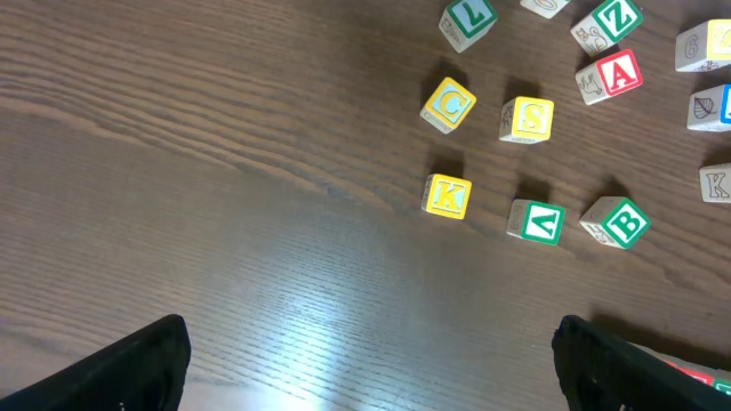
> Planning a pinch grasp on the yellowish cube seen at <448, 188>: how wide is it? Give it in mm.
Roughly 33 millimetres.
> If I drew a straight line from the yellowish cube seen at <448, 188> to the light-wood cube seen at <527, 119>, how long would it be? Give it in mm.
Roughly 80 millimetres.
